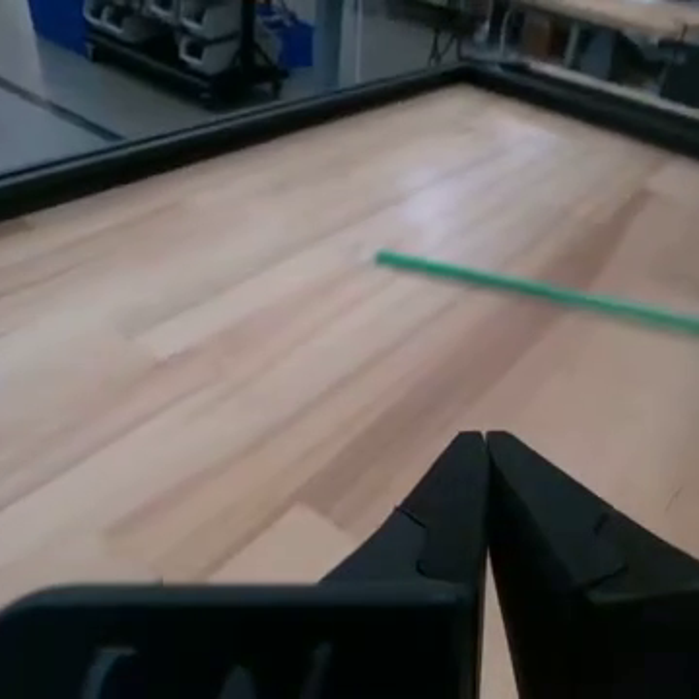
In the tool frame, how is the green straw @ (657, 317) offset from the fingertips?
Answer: right by 4.7 in / down by 1.9 in / forward by 10.0 in
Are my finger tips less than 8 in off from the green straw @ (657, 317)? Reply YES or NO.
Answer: NO
